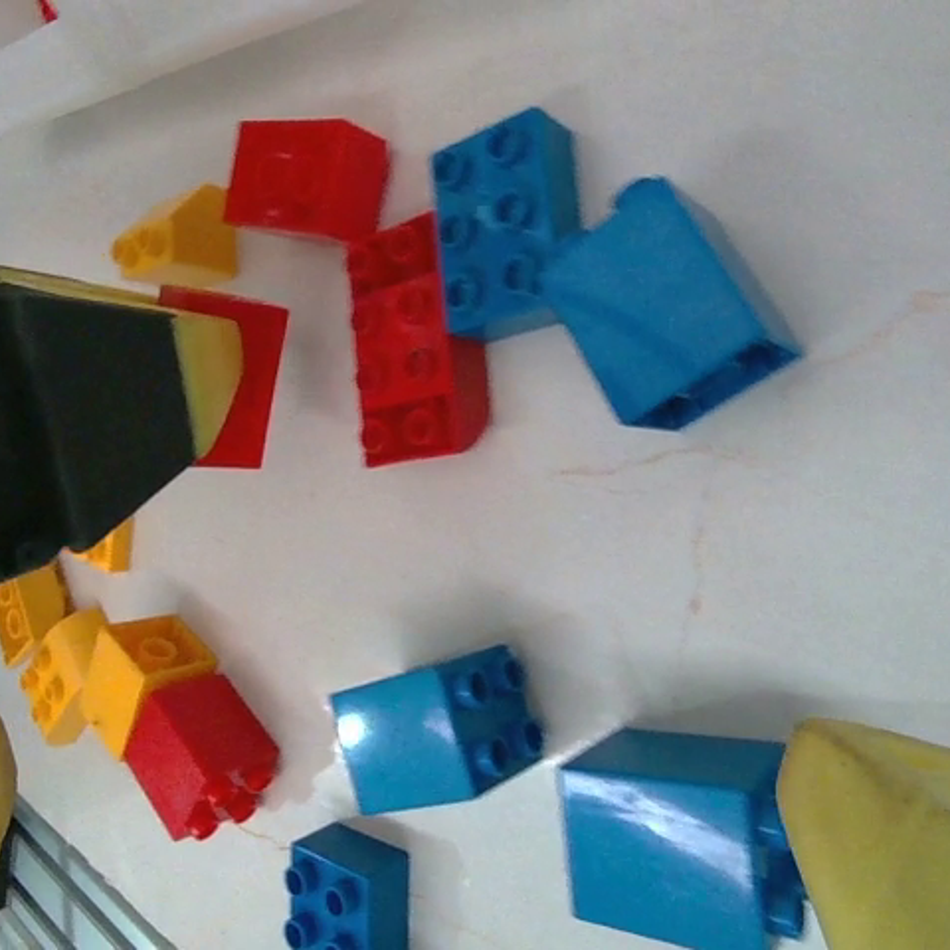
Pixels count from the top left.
Compared with 6 cm, is the red block at [307, 177] narrower?
A. Yes
B. No
A
To get to the red block at [307, 177] in this view, which way must the blue cube at [677, 850] slide, left or right?
A. right
B. left
B
The small blue brick at [436, 733] is fixed in place; which horizontal direction should the blue cube at [677, 850] be shifted to reach it?
A. right
B. left
B
The gripper's maximum opening is 7 cm. Is the small blue brick at [436, 733] narrow enough to go between the fingers?
A. No
B. Yes
B
What vertical direction in the picture is the red block at [307, 177] from the blue cube at [677, 850], up or down?
A. down
B. up
B
Does moving the blue cube at [677, 850] to where the red block at [307, 177] is mean moving it farther from the camera or closer to the camera?
A. closer
B. farther
B
